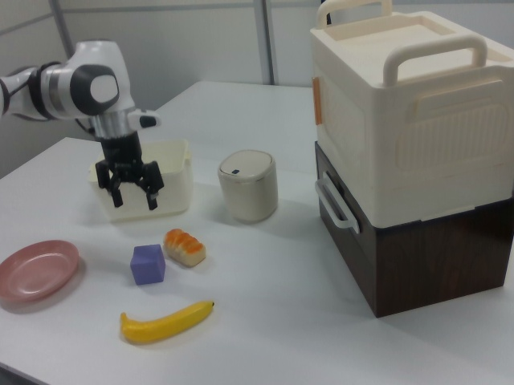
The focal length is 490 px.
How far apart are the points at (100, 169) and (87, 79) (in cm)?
24.9
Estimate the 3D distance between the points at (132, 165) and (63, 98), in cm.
20.8
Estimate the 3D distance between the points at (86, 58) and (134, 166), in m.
0.231
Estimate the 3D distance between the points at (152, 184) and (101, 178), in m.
0.131
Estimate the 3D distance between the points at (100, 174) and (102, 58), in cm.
25.9
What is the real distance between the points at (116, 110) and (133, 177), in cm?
14.3
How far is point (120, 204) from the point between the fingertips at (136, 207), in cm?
4.4
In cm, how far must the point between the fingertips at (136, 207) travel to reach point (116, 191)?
5.6
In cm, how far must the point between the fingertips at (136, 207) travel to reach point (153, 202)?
5.9
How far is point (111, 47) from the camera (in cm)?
90.2
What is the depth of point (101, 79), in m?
0.853
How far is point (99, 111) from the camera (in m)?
0.872
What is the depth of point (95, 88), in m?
0.843
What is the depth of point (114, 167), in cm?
101.2
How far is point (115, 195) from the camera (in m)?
1.050
